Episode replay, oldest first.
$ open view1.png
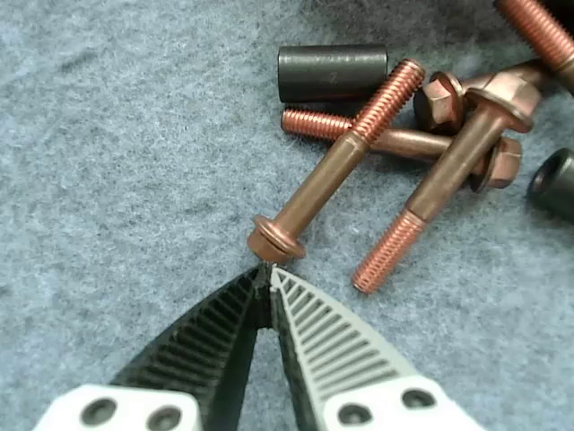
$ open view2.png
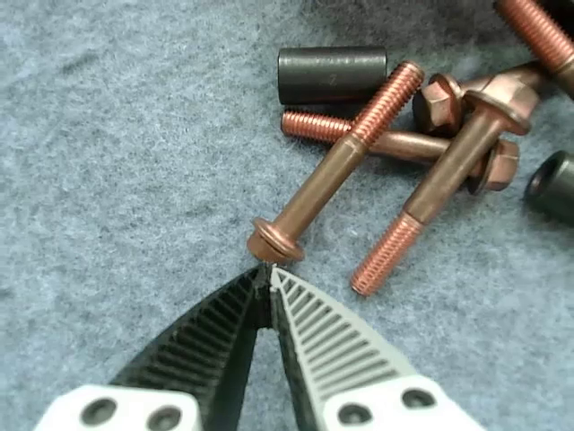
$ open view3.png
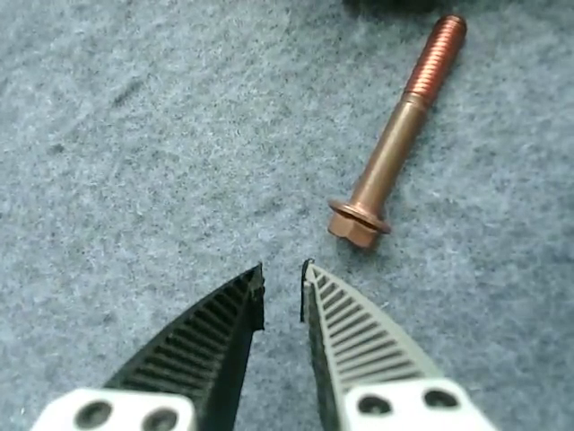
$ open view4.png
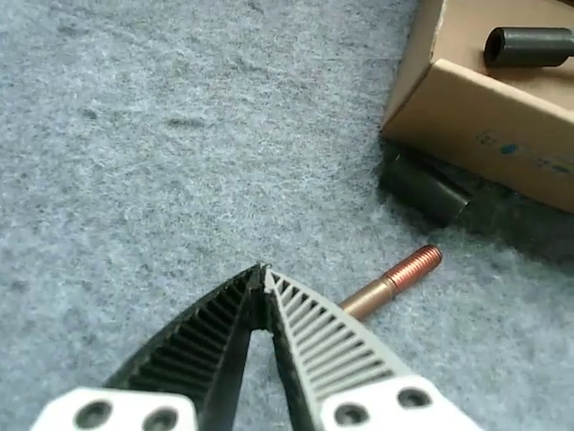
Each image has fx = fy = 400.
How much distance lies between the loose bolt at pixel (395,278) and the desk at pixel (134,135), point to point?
~12.1 centimeters
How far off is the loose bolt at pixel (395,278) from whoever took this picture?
~15.7 centimeters
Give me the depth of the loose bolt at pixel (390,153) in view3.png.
~12.1 centimeters
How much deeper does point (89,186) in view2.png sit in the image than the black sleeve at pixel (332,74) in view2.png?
~2.1 centimeters
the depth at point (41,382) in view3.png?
~16.8 centimeters
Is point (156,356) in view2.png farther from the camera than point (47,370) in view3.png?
nope
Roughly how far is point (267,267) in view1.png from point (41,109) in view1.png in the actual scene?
~10.4 centimeters
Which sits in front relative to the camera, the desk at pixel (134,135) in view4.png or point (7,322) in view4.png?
point (7,322) in view4.png
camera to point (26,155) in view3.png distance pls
~17.2 centimeters
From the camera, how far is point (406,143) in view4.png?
~17.9 centimeters
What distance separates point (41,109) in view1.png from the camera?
~15.1 centimeters
